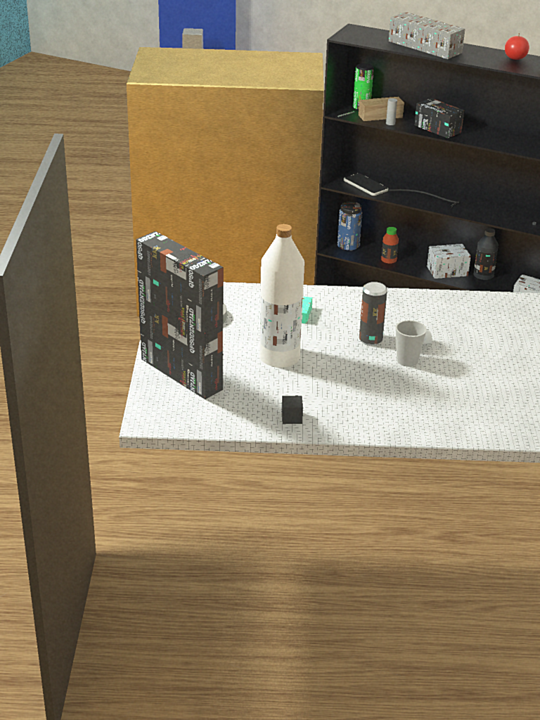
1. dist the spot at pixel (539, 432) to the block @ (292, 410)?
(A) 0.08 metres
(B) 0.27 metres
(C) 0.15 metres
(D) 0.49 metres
D
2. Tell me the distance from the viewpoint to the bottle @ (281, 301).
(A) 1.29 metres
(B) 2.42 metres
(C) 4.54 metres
B
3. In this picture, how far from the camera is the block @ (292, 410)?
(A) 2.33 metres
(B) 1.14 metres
A
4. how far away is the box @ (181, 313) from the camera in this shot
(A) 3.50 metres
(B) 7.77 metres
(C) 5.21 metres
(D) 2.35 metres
D
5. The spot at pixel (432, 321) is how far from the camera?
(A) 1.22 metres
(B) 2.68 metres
B
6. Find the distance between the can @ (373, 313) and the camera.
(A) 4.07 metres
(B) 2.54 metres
B
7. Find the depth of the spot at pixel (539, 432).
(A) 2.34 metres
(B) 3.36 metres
A
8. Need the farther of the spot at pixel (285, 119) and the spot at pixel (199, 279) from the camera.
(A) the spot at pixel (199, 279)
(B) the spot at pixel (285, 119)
B
